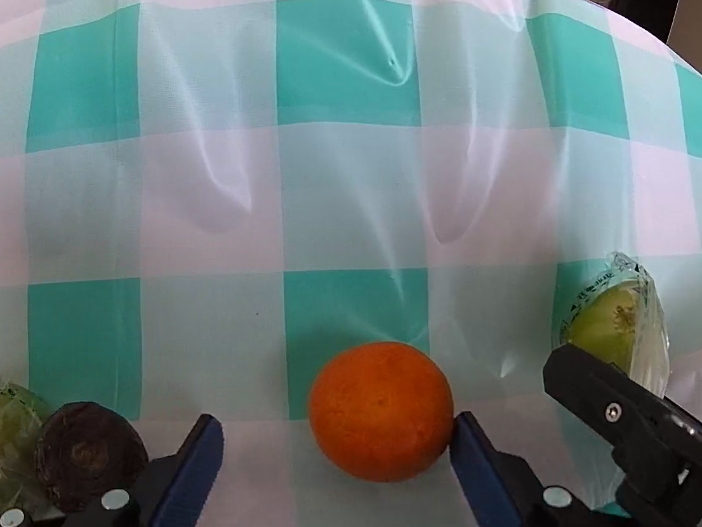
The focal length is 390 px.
If you stuck a marker halfway between the orange fruit seen at x=379, y=407 and the green fruit seen at x=605, y=326, which side of the marker would the orange fruit seen at x=379, y=407 be on, left or right?

Left.

Picture this frame reflected across its horizontal center line. On which side of the orange fruit seen at x=379, y=407, left or right, does the green fruit seen at x=605, y=326 land?

Right.

In a vertically flipped version of this photo, is the teal-and-white checked cloth seen at x=178, y=163 on the left or right?

Left.

Moving the teal-and-white checked cloth seen at x=178, y=163 the least distance sideways to touch a side border, which border, left or right, would it touch?

Left.

Trimming the image upward from its lower edge, which of the green fruit seen at x=605, y=326 or the orange fruit seen at x=379, y=407 is the first to be trimmed off?

The orange fruit.

Ranking the objects by how close they appear to the image's bottom edge, closest first, does the green fruit seen at x=605, y=326 rank above the orange fruit seen at x=379, y=407?

No.

